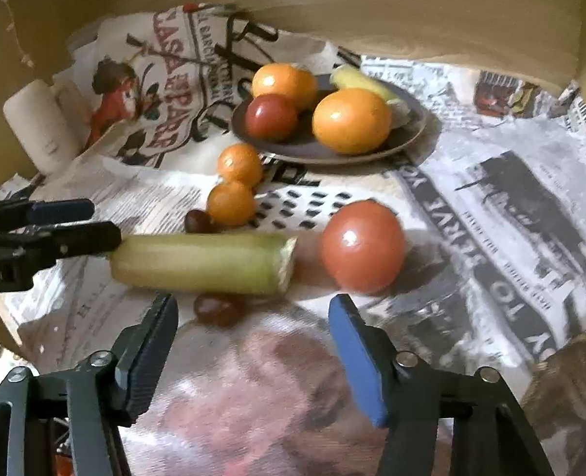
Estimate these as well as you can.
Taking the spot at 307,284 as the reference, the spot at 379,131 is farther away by 3.9 cm.
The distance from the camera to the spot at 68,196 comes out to 25.0 cm.
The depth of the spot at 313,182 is 23.4 cm.
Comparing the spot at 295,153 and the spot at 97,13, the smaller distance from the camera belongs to the spot at 295,153.
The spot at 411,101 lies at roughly 27.0 cm from the camera.
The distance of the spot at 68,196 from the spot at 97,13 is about 41.1 cm.
